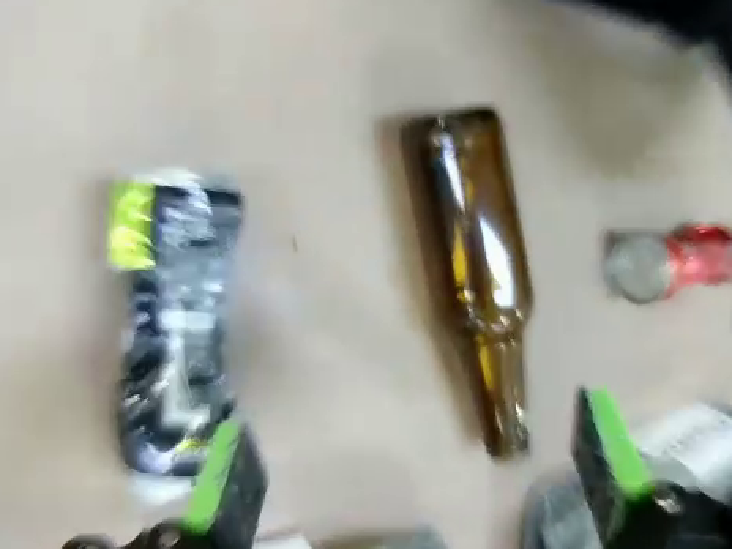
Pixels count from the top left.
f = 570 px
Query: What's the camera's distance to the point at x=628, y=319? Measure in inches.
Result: approx. 15.9 inches
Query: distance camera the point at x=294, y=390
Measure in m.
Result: approx. 0.284 metres
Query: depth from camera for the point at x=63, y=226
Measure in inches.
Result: approx. 9.2 inches
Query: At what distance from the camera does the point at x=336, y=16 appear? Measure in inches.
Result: approx. 11.5 inches
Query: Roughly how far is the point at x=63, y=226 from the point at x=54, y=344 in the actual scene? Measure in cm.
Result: approx. 5.3 centimetres
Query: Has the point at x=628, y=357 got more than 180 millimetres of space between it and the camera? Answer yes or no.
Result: yes
